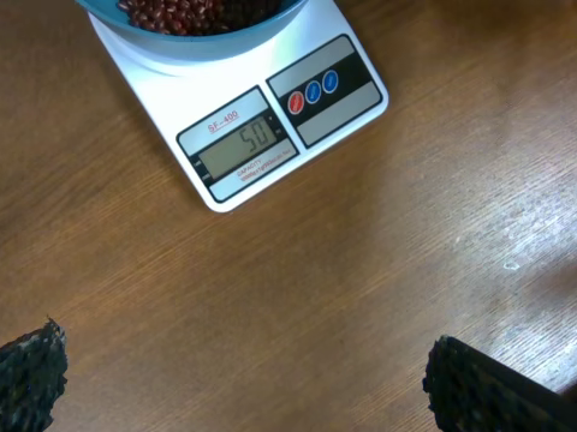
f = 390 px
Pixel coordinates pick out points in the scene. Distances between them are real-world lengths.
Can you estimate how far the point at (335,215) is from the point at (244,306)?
I get 9.4 cm.
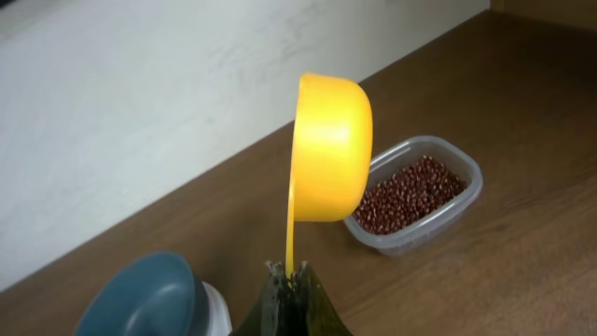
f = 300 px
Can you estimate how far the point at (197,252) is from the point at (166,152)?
I get 22.0 cm.
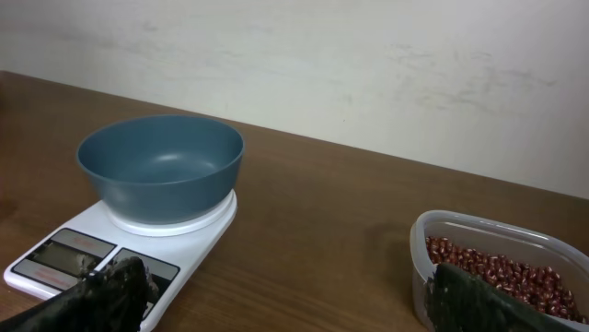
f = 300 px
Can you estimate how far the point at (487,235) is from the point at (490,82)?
I get 32.2 cm.
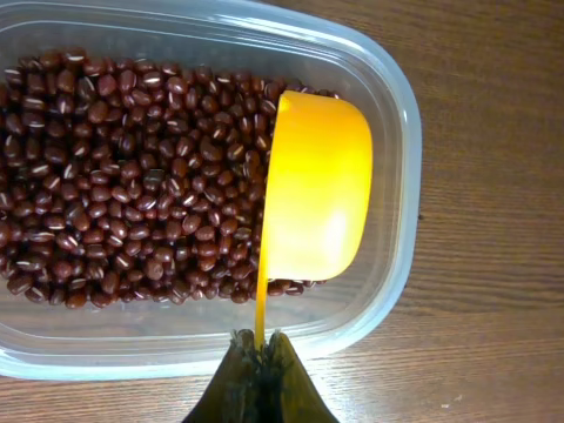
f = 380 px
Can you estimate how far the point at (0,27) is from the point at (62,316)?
I get 12.8 cm.
